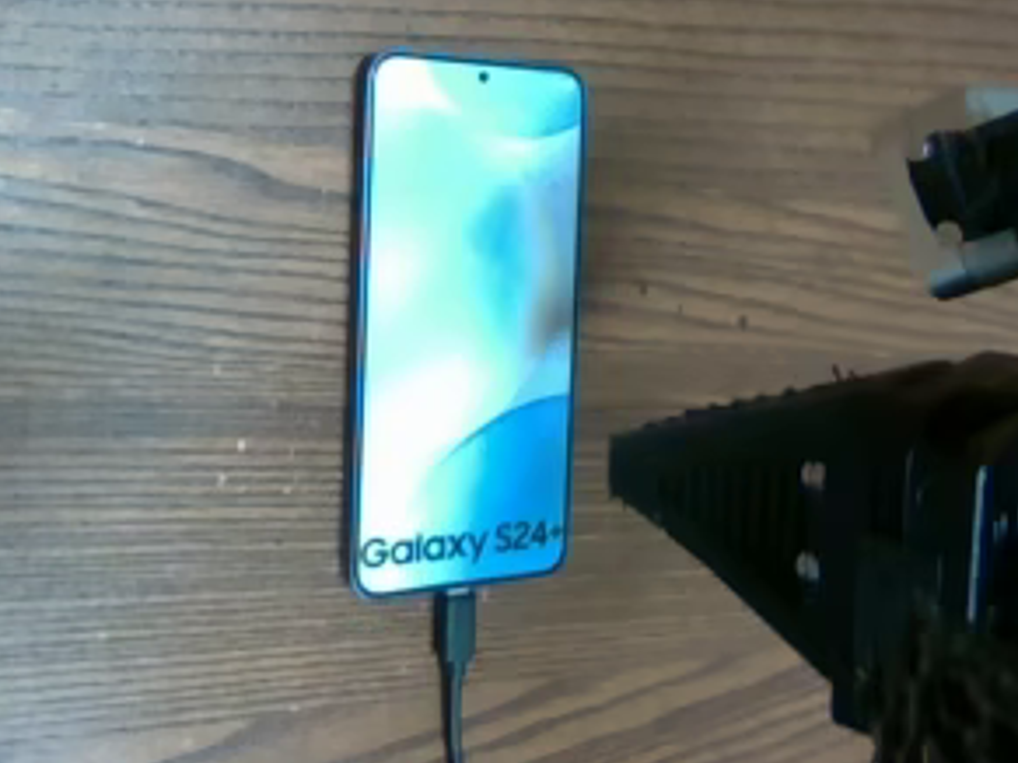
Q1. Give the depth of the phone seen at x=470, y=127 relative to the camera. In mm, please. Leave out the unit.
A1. 336

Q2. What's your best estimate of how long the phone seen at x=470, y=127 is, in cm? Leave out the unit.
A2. 15.6

